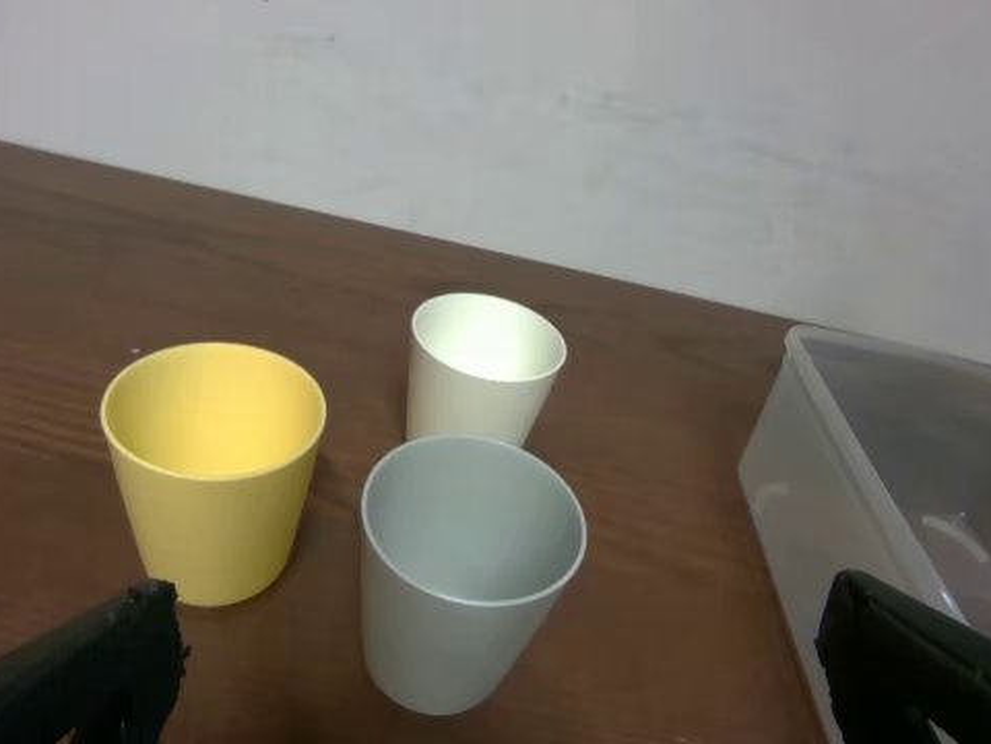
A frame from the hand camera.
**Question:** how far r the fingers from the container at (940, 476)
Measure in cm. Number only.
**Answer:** 42.2

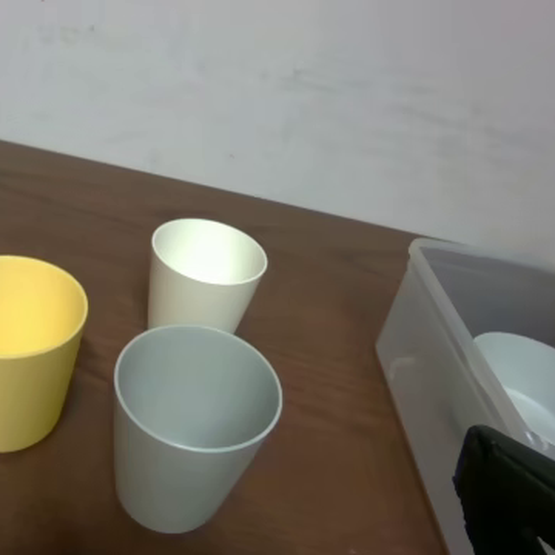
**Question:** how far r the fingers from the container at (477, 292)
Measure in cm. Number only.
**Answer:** 35.5

